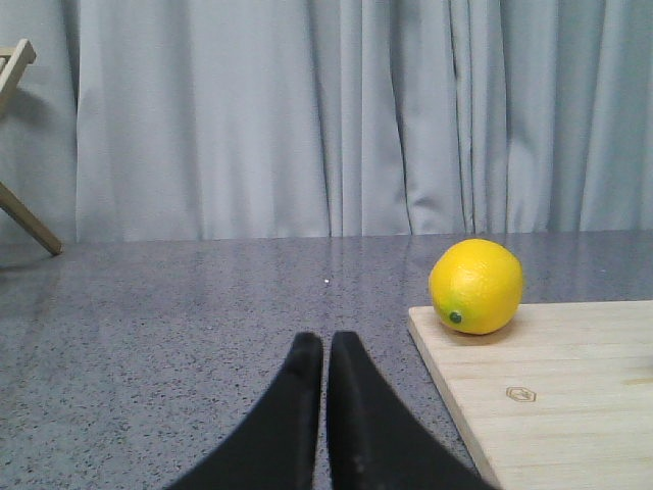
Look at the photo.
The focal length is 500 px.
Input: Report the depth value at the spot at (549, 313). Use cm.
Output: 42.2 centimetres
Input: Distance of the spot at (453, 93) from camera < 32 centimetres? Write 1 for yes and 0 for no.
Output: 0
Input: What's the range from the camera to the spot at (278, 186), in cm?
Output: 75.3 centimetres
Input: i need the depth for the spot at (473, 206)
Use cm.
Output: 76.4 centimetres
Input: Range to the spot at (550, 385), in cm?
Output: 31.4 centimetres
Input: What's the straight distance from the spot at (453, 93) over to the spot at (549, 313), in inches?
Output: 15.6 inches
